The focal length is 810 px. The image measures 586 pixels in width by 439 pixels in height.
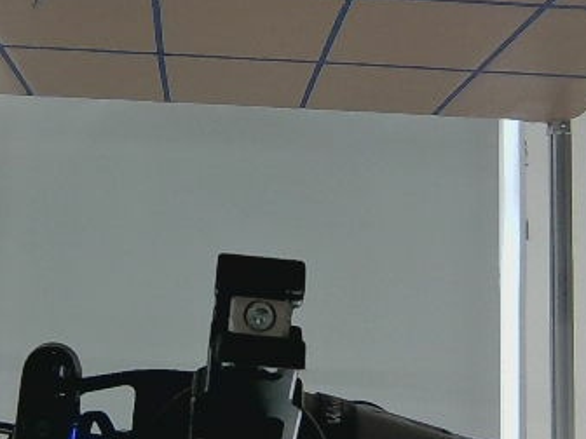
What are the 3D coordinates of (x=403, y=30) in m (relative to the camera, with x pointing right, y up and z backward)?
(0.146, 0.252, -1.107)

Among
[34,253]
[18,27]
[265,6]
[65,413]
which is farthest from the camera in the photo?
[34,253]

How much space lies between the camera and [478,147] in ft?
8.93

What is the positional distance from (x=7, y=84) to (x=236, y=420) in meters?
1.22

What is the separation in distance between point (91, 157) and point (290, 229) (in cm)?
68.0

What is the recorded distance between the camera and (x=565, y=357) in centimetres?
142.5

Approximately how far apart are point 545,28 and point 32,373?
94.3 cm

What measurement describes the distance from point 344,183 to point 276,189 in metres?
0.22

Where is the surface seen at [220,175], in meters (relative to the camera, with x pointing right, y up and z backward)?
(-0.234, 0.144, -2.616)

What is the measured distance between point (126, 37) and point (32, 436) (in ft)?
2.96

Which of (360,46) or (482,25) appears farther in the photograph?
(360,46)

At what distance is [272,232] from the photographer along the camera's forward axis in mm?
2612

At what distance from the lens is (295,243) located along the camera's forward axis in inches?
103.03

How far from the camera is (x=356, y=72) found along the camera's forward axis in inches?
50.07

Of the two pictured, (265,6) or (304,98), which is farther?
(304,98)

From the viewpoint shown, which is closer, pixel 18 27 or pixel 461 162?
pixel 18 27

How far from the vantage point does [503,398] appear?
2624 millimetres

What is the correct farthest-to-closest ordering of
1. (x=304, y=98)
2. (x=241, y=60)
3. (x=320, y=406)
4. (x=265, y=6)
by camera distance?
1. (x=304, y=98)
2. (x=241, y=60)
3. (x=265, y=6)
4. (x=320, y=406)

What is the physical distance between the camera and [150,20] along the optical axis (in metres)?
1.08

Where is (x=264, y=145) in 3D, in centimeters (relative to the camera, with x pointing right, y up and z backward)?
(-9.5, 24.0, -264.4)

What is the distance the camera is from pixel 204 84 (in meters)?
1.33

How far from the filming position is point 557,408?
1.43 meters

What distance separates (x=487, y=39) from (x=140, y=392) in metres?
0.94
